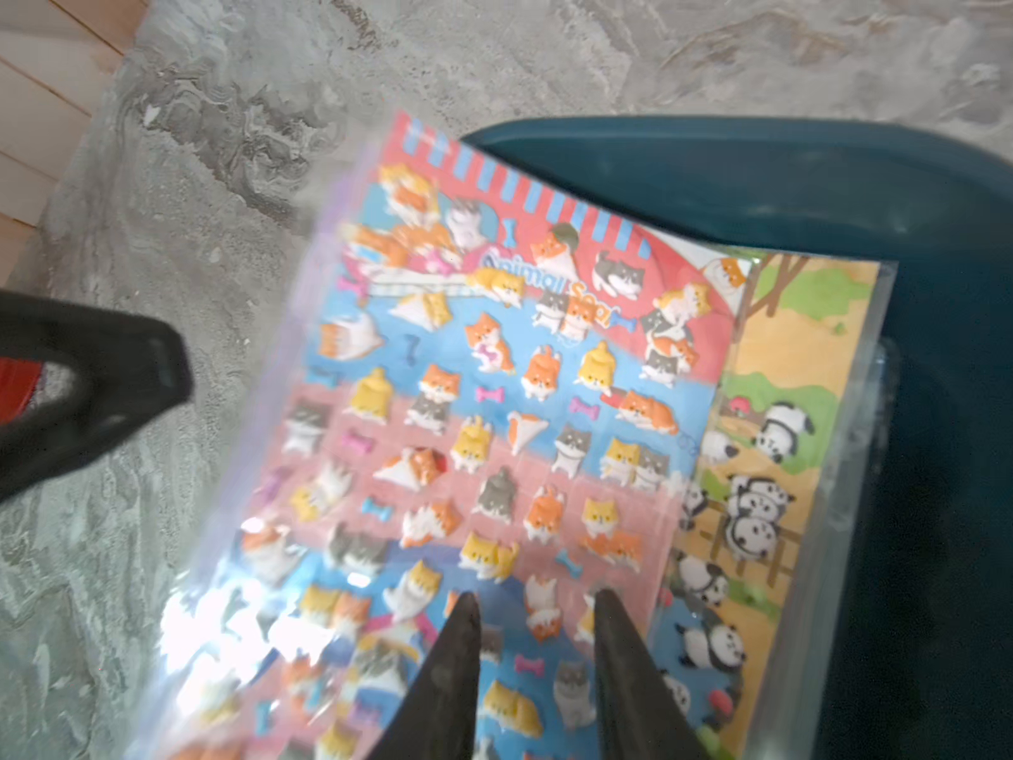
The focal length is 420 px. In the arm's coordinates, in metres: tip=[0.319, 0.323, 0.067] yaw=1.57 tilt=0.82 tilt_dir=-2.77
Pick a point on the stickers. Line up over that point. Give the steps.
Stickers: pixel (484, 394)
Going straight down, the gripper lands at: (543, 617)
Offset right in the image ≈ -0.012 m
Offset up in the image ≈ 0.047 m
Image right, in the arm's axes = (cos(yaw), sin(yaw)) = (cos(1.57), sin(1.57)) = (0.001, 1.000)
Image up, in the arm's axes = (-sin(yaw), cos(yaw)) = (-1.000, 0.001)
Move = offset right * image right + offset up * image up = -0.012 * (0.001, 1.000) + 0.047 * (-1.000, 0.001) = (-0.047, -0.012) m
New position = tip + move = (0.319, 0.323) + (-0.047, -0.012) = (0.272, 0.311) m
Length of the move = sqrt((-0.047)^2 + (-0.012)^2) = 0.049 m
Lined up before moving (within 0.02 m)? 0.049 >= 0.02, so no
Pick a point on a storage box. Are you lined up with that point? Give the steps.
Storage box: pixel (1009, 264)
Going straight down, the gripper lands at: (543, 617)
Offset right in the image ≈ 0.094 m
Offset up in the image ≈ 0.063 m
Image right, in the arm's axes = (cos(yaw), sin(yaw)) = (cos(1.57), sin(1.57)) = (0.001, 1.000)
Image up, in the arm's axes = (-sin(yaw), cos(yaw)) = (-1.000, 0.001)
Move = offset right * image right + offset up * image up = 0.094 * (0.001, 1.000) + 0.063 * (-1.000, 0.001) = (-0.063, 0.094) m
New position = tip + move = (0.319, 0.323) + (-0.063, 0.094) = (0.256, 0.417) m
Length of the move = sqrt((-0.063)^2 + 0.094^2) = 0.113 m
Lined up (within 0.02 m)? 0.113 >= 0.02, so no
